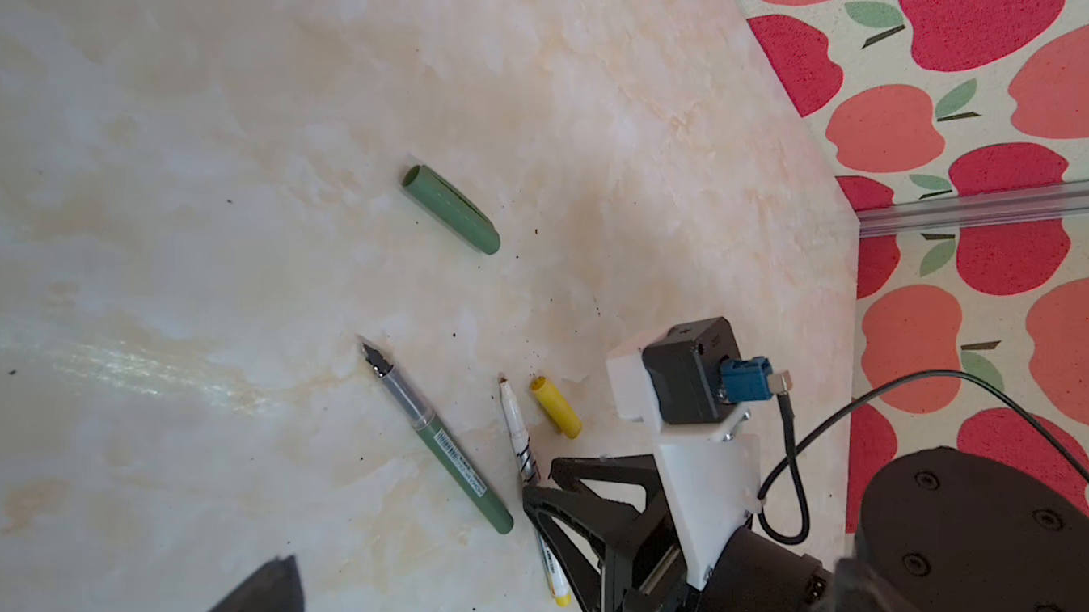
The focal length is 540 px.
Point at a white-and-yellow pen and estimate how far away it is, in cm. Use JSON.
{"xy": [506, 394], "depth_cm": 29.1}
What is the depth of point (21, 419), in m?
0.158
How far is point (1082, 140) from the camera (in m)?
0.689
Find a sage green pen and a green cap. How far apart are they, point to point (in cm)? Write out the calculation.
Sage green pen: pixel (431, 431), depth ≈ 24.9 cm
Green cap: pixel (425, 185), depth ≈ 25.3 cm
Difference across the image ≈ 10.6 cm
Depth difference = 25.3 - 24.9 = 0.4 cm
Total distance = √(difference across the image² + depth difference²) = √(10.6² + 0.4²) = 10.6 cm
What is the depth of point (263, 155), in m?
0.212
